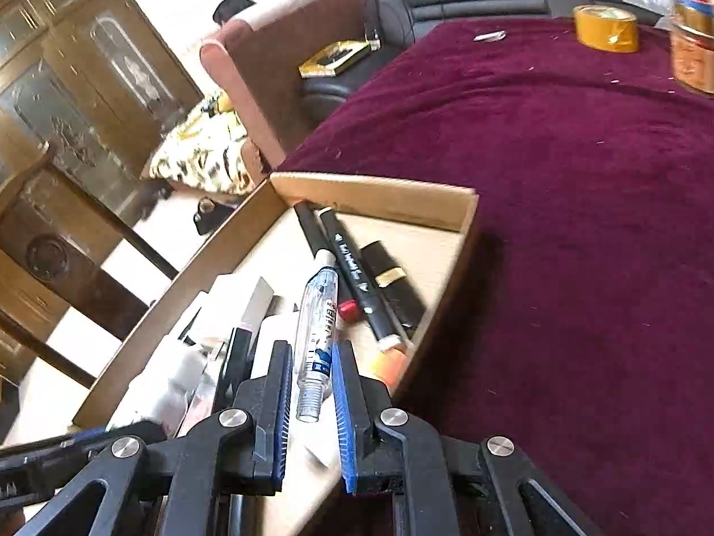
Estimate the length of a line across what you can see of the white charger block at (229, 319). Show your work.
True size ≈ 5.8 cm
Endpoints: (215, 346), (252, 275)
Apparent size = √((252 - 215)² + (346 - 275)²) = 80 px
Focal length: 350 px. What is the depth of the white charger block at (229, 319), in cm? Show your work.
Depth = focal length · true size / apparent size = 350 · 5.8 / 80 = 25.4 cm
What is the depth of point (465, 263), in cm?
20.2
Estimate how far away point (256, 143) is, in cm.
145.2
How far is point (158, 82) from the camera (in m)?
2.658
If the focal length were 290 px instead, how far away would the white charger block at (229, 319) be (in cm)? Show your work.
Depth = focal length · true size / apparent size = 290 · 5.8 / 80 = 21.0 cm
